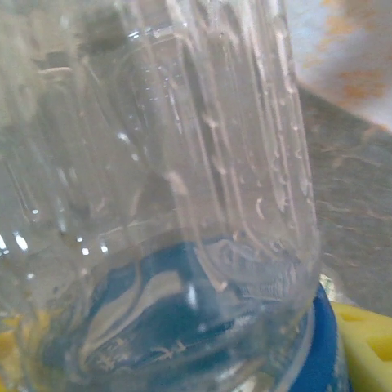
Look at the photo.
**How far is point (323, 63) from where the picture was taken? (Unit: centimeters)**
38.8 centimeters

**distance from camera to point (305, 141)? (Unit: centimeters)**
38.8 centimeters

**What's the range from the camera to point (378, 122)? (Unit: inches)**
17.0 inches

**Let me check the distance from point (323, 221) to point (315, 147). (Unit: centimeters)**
9.4 centimeters

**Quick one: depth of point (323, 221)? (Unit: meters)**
0.358 meters

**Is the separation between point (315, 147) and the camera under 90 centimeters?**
Yes

